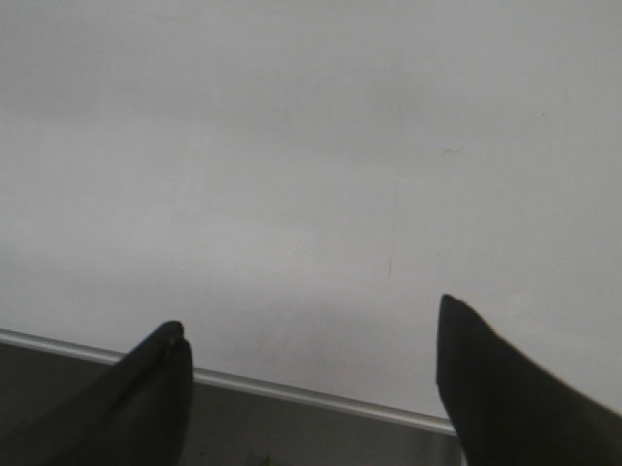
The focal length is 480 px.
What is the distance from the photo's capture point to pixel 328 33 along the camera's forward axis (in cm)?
27.5

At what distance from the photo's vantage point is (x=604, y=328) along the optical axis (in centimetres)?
34.9

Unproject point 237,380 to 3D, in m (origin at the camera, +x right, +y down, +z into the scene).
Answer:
(-0.063, 0.142, 0.431)

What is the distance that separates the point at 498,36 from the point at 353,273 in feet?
0.60

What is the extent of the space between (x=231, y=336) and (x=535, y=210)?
0.26 m

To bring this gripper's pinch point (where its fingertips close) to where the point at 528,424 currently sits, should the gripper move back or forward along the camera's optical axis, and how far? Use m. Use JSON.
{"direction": "back", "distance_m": 0.043}

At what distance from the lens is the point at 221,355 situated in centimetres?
42.3

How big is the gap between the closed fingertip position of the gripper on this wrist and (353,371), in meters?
0.31

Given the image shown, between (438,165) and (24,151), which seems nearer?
(438,165)

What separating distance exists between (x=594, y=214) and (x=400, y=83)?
14.9 centimetres

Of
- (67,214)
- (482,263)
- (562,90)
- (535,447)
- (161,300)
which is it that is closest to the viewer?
(535,447)

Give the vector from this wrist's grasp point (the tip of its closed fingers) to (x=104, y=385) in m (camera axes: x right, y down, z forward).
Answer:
(-0.038, -0.004, -0.033)

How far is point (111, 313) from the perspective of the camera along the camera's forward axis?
0.42m

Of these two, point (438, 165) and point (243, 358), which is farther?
point (243, 358)

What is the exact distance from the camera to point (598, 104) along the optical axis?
272 millimetres

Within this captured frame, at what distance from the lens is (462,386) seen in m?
0.10

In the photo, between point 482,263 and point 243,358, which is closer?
point 482,263

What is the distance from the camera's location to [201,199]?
346mm

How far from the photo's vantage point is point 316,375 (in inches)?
16.38

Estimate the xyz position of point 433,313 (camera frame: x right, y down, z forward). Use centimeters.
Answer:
(9.5, 6.9, 36.4)

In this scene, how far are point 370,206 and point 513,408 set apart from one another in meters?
0.25

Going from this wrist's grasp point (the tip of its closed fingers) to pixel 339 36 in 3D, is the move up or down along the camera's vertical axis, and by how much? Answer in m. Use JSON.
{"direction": "up", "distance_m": 0.138}

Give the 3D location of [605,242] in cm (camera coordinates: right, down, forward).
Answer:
(19.4, 1.3, 31.4)

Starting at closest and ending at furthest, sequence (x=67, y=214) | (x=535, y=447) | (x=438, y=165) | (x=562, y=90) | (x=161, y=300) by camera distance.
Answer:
1. (x=535, y=447)
2. (x=562, y=90)
3. (x=438, y=165)
4. (x=67, y=214)
5. (x=161, y=300)

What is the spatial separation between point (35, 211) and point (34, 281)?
72mm

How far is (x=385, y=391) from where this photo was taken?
41.4 cm

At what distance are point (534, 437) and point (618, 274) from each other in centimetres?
30.7
